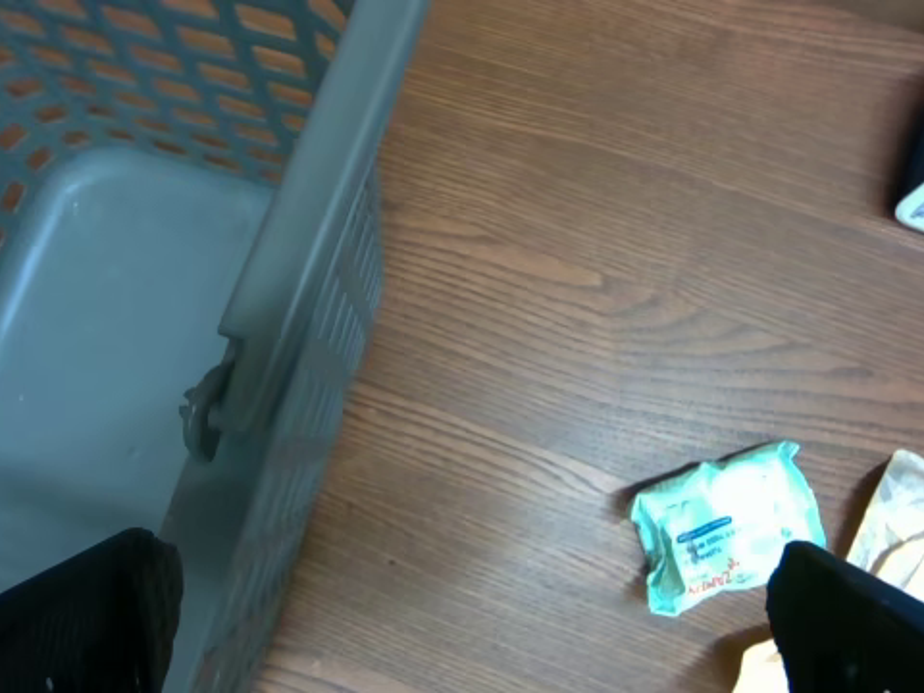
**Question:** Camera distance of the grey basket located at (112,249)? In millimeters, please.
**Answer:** 396 millimeters or so.

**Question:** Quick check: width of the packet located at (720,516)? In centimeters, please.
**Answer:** About 7.5 centimeters.

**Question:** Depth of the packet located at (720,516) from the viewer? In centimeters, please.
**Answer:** Around 36.6 centimeters.

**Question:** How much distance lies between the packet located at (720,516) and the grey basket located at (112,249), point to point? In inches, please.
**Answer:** Around 16.1 inches.

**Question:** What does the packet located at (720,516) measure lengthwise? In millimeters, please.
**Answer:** Maybe 106 millimeters.

